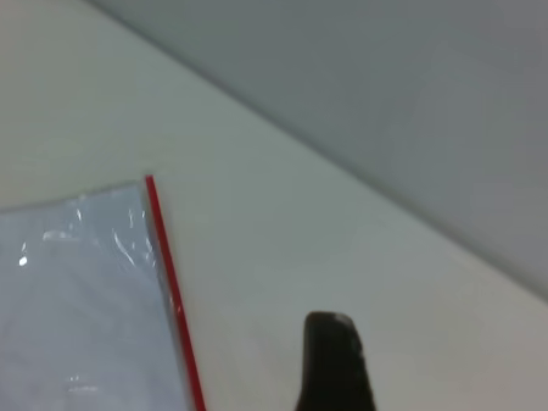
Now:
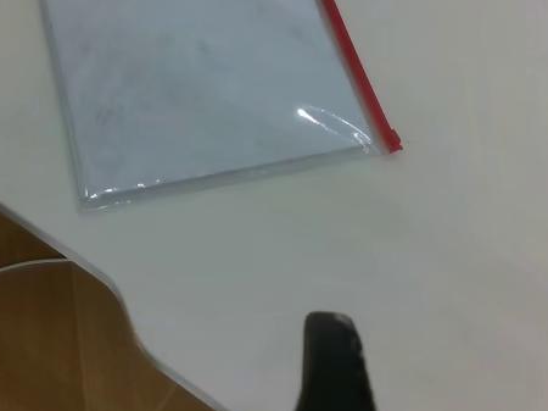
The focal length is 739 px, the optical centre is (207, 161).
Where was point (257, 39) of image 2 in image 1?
[117, 384]
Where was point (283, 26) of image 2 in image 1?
[142, 369]
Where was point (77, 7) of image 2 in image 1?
out of view
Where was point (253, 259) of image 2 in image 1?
out of view
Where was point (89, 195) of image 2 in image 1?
out of view
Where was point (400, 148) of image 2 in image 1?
out of view
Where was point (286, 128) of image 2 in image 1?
out of view
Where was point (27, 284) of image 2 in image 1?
out of view
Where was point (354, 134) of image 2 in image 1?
out of view
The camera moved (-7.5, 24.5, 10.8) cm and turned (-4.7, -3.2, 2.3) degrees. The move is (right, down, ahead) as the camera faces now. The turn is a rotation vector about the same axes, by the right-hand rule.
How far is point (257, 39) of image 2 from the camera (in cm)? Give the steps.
Match in image 1: (117, 384)
Lens distortion: small
With the camera's turn undone = (117, 384) rotated by (4.7, 3.2, -2.3) degrees = (168, 321)
Parallax in y = 321 - 39 = 282 px
Pixels from centre = 321 - 161 = 160 px
Depth = (focal length * move down - pixels from centre * move ahead) / parallax = (739 * 24.5 - 160 * 10.8) / 282 = (18105.5 - 1728) / 282 = 16377.5 / 282 = 58.1 cm
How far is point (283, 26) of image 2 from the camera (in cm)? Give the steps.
Match in image 1: (142, 369)
Lens distortion: small
With the camera's turn undone = (142, 369) rotated by (4.7, 3.2, -2.3) degrees = (191, 306)
Parallax in y = 306 - 26 = 280 px
Pixels from centre = 306 - 161 = 145 px
Depth = (focal length * move down - pixels from centre * move ahead) / parallax = (739 * 24.5 - 145 * 10.8) / 280 = (18105.5 - 1566) / 280 = 16539.5 / 280 = 59.1 cm
